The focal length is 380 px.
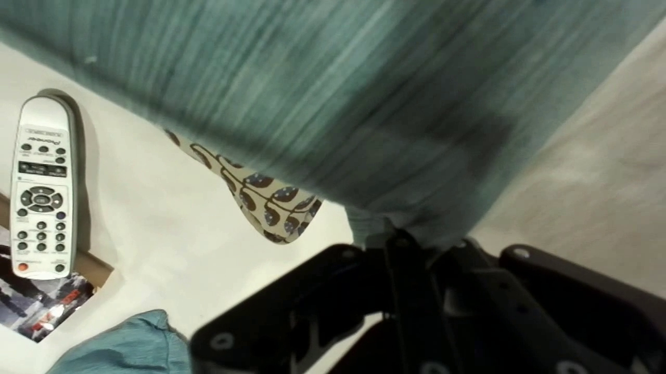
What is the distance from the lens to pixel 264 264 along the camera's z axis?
415mm

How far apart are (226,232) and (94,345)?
0.693 ft

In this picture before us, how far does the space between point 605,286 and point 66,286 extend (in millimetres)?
439

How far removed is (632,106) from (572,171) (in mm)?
61

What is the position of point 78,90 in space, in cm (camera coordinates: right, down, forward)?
(-21.6, -8.2, 32.1)

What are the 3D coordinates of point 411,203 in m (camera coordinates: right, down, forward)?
(0.026, 0.005, 0.129)

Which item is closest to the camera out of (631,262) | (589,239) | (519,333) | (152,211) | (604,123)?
(519,333)

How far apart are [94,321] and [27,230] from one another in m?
0.147

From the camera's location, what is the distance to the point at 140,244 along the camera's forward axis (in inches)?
15.36

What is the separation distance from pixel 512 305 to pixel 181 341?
17.46 inches

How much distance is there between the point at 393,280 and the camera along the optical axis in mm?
100

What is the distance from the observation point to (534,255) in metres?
0.118

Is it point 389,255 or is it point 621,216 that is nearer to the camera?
point 389,255

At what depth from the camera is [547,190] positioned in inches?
11.13

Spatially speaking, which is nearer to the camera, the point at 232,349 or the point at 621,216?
the point at 232,349

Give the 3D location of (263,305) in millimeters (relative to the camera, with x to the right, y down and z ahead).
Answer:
(-18, 30, 97)

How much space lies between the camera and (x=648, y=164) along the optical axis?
0.797 feet

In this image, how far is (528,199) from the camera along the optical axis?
289 mm

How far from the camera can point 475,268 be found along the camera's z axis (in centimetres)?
10.8

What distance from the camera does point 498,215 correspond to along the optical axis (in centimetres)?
30.0

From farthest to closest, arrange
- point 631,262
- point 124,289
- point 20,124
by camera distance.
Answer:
point 124,289 > point 20,124 > point 631,262

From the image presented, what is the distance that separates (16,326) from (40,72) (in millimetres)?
263

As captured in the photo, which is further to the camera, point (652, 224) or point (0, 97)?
point (0, 97)
